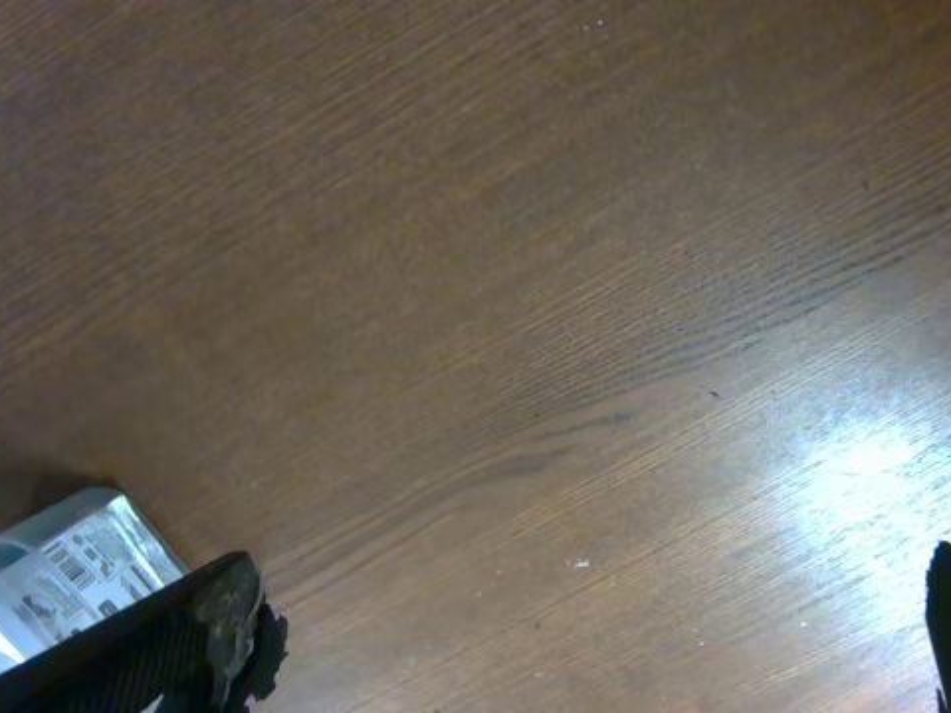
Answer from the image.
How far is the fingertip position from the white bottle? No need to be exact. That's about 27 cm.
